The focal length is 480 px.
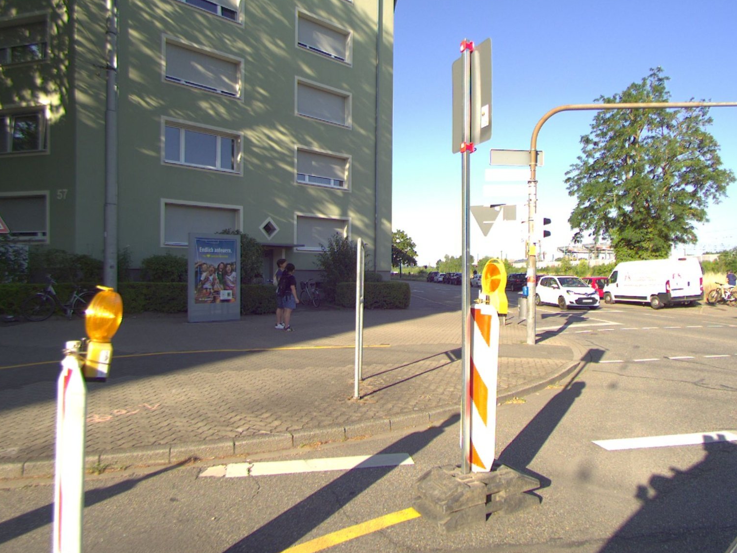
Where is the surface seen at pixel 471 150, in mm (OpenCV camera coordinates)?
(671, -790, 3135)

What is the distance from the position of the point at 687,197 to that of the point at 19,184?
3804cm

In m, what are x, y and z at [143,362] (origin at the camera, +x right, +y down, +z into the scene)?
(-3.51, 1.29, 7.69)

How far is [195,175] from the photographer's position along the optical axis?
60.9ft

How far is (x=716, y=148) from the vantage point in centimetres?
3146

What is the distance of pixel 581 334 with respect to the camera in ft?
41.0

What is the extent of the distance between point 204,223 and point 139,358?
11944 mm

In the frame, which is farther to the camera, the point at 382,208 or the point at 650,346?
the point at 382,208

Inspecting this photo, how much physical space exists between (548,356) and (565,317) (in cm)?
890

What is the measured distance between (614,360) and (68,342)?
1033cm

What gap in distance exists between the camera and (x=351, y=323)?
13704 millimetres

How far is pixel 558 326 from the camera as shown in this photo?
1469cm

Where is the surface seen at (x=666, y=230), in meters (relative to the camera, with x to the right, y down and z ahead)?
(22.19, -3.26, 35.29)

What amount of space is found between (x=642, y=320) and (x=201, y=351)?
13.4 metres

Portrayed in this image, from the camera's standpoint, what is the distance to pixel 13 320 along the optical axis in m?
12.0

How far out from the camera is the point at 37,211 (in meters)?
17.0

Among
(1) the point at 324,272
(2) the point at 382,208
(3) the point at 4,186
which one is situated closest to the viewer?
(3) the point at 4,186

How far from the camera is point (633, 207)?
109 feet

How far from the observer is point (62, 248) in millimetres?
16261

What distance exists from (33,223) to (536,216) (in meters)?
16.6

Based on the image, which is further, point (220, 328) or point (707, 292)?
point (707, 292)

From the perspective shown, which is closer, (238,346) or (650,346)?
(238,346)

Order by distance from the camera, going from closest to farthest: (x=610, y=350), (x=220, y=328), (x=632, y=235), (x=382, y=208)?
1. (x=610, y=350)
2. (x=220, y=328)
3. (x=382, y=208)
4. (x=632, y=235)
